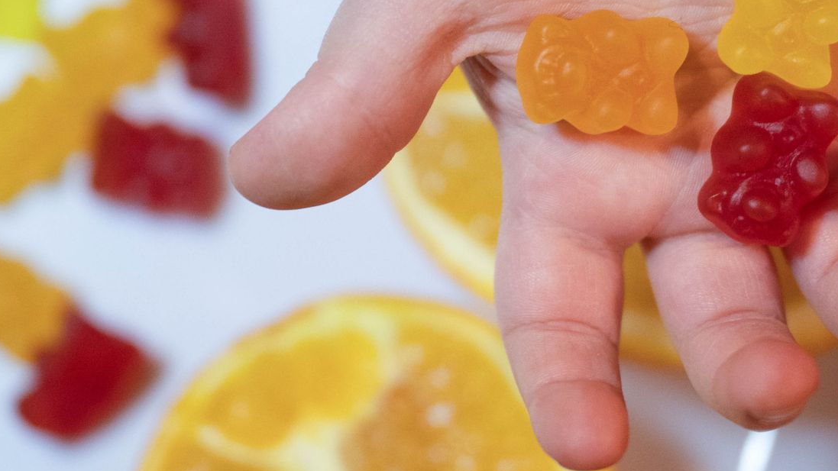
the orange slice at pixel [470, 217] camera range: 8.6 inches.
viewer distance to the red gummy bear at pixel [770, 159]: 6.9 inches.
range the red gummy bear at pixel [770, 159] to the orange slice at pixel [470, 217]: 2.3 inches.
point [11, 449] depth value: 8.7 inches.
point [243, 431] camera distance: 8.1 inches.
